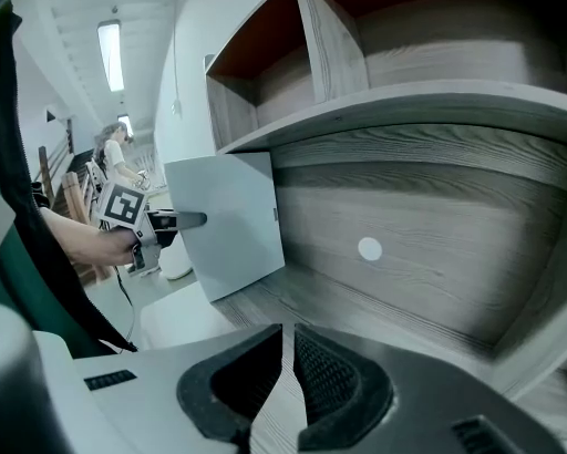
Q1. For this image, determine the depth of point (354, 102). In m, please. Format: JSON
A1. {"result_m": 0.131}

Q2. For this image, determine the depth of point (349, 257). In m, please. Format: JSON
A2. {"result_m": 0.352}

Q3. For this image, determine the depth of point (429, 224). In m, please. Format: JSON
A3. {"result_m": 0.213}

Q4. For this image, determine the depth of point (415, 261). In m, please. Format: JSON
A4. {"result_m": 0.241}

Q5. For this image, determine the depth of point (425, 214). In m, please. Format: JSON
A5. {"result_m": 0.214}

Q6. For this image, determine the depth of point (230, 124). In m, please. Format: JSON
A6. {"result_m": 0.388}

